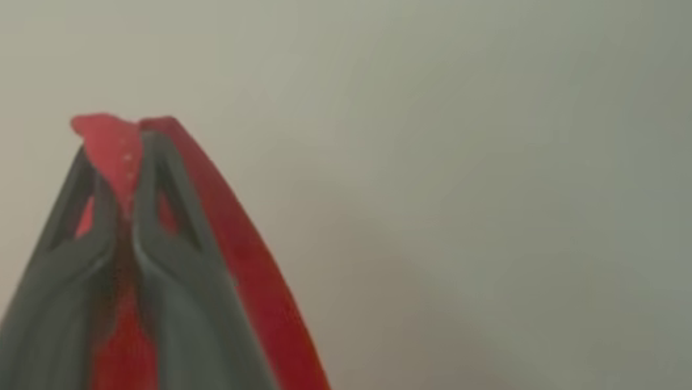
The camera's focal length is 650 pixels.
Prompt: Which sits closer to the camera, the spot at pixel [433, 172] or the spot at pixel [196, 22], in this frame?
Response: The spot at pixel [196, 22]

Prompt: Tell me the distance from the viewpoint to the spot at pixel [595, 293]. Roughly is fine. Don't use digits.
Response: Twelve inches

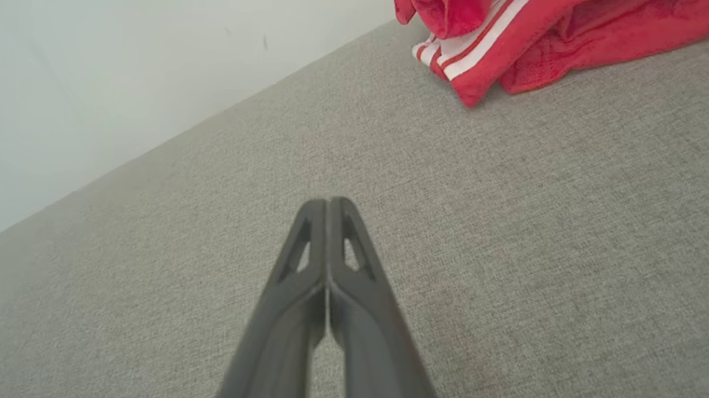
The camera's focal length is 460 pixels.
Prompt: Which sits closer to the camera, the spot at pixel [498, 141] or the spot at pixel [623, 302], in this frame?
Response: The spot at pixel [623, 302]

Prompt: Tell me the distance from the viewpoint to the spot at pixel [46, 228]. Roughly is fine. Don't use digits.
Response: Seventeen inches

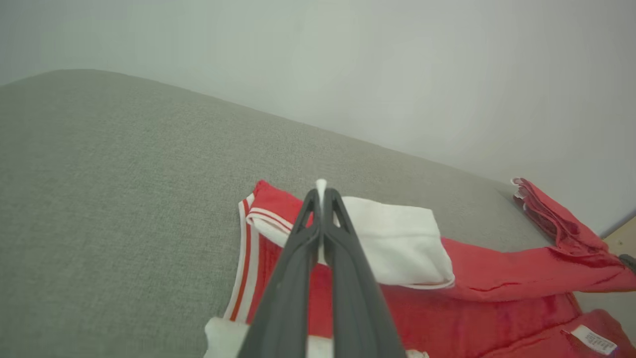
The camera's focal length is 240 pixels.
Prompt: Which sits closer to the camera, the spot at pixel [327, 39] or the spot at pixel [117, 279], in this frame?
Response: The spot at pixel [117, 279]

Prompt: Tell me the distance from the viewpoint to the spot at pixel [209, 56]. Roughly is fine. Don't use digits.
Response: Twenty inches

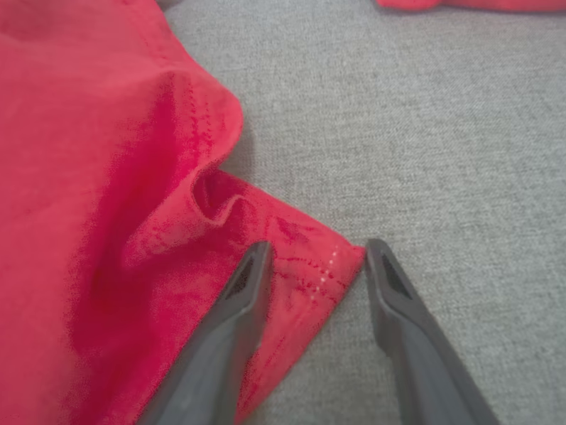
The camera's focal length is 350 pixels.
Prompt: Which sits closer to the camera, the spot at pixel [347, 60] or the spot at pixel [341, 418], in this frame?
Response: The spot at pixel [341, 418]

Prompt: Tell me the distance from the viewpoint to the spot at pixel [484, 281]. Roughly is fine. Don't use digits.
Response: Three inches

